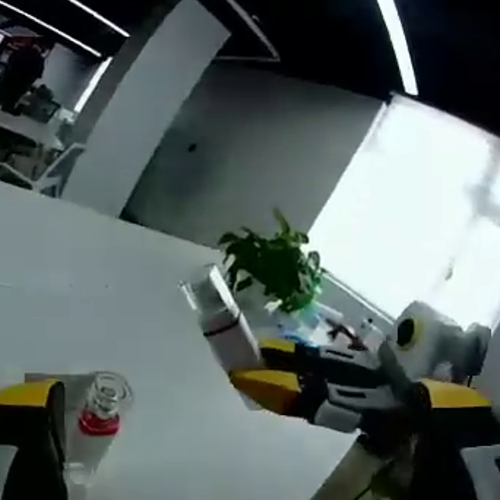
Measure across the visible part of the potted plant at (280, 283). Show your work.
Real size ≈ 33.9 cm
Endpoints: (256, 231), (294, 313)
Size in the image = √((294 - 256)² + (313 - 231)²) = 90 px
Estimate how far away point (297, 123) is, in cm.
291.3
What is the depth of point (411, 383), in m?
0.183
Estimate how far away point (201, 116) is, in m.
3.659
